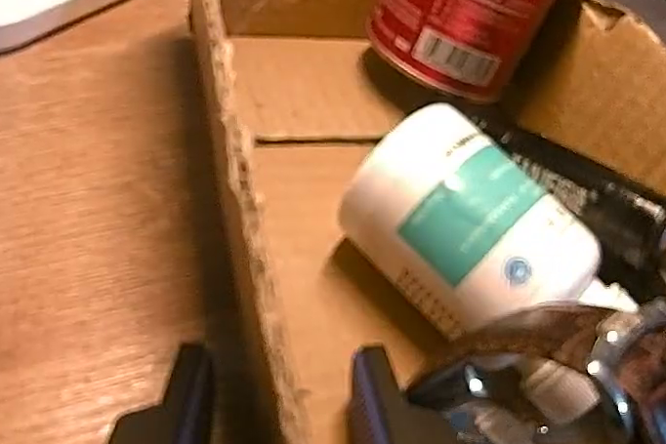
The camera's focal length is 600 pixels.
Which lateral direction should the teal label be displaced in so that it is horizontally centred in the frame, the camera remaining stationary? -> Left
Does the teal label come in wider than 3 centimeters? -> Nope
